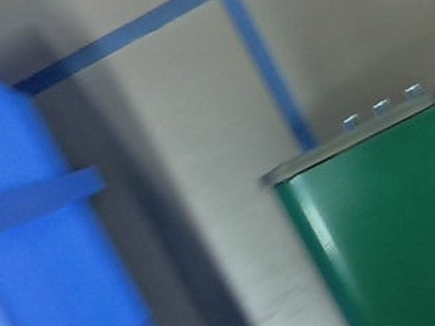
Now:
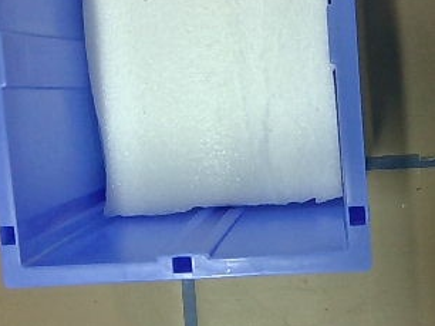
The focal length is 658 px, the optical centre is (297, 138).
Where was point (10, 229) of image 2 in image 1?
out of view
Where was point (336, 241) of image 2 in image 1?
out of view
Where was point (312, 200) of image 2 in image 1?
out of view
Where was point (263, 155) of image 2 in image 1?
out of view
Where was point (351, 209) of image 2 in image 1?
out of view
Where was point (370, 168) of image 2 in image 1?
out of view
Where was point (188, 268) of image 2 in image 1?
out of view
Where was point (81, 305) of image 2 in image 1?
out of view
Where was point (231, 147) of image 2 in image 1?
out of view
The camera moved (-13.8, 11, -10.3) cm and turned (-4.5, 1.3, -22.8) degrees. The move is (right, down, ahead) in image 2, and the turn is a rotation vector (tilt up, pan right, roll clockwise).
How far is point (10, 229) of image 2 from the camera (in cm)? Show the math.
Same point in image 1: out of view, so can't triangulate
Estimated depth ≈ 35.7 cm
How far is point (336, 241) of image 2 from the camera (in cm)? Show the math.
Same point in image 1: out of view, so can't triangulate
Estimated depth ≈ 36.7 cm
